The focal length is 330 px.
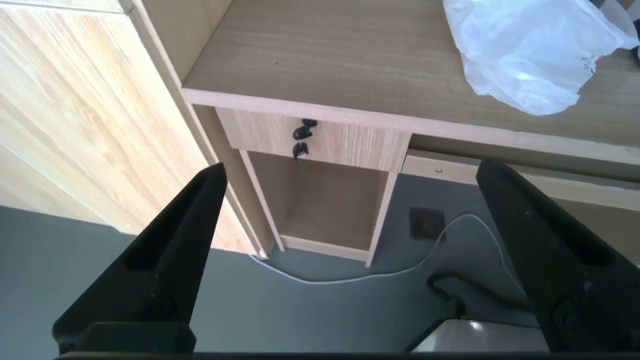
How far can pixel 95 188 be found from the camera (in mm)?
793

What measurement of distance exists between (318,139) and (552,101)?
1.007 feet

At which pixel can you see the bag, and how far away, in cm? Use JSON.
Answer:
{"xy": [530, 50], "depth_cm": 37.1}

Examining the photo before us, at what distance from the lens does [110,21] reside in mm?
369

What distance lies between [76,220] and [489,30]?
135.7 centimetres

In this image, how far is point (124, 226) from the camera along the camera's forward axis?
1.01m

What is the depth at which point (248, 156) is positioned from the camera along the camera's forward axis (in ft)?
2.11

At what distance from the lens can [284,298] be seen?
3.371ft

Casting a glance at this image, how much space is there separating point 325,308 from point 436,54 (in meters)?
0.79

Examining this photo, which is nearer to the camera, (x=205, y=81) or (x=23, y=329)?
(x=205, y=81)

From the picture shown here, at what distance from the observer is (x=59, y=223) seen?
1153 millimetres

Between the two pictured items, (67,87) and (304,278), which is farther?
(304,278)

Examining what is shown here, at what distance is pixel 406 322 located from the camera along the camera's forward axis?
981mm

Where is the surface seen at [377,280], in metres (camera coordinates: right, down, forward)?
(0.178, 0.304, 1.048)

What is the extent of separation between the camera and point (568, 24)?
36.2 centimetres

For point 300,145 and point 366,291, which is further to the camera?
point 366,291

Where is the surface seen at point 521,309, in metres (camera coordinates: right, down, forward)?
(0.610, 0.379, 0.999)

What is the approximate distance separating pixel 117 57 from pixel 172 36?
74 millimetres
